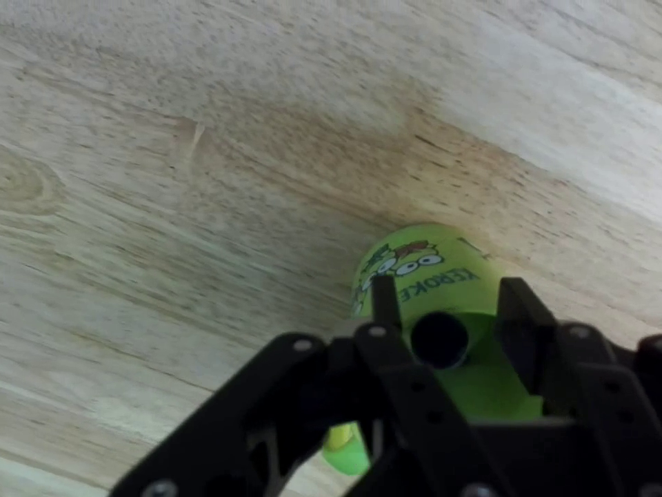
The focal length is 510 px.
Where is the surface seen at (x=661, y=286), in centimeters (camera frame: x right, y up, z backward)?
(18.5, -2.1, -27.3)

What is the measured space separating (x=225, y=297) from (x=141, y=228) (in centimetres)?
5.7

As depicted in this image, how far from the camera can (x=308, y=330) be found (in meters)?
0.293

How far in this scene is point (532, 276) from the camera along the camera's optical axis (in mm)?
275

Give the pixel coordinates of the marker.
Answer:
[439, 339]

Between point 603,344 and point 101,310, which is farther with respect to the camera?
point 101,310

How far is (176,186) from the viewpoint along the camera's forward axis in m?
0.264

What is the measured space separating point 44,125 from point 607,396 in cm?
26.7

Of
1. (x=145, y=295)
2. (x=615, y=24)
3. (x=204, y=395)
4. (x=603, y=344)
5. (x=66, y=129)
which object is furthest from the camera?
(x=204, y=395)

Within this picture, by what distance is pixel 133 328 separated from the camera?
29.7 centimetres

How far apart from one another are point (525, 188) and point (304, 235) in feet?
0.387

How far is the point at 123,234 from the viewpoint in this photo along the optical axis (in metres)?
0.276

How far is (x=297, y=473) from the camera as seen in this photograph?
336 millimetres

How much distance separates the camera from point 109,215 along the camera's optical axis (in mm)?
272

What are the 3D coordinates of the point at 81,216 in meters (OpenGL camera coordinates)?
(-0.130, 0.017, -0.273)

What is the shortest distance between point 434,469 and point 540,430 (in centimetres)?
3.1

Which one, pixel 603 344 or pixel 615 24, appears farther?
pixel 615 24

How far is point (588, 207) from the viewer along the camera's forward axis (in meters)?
0.259
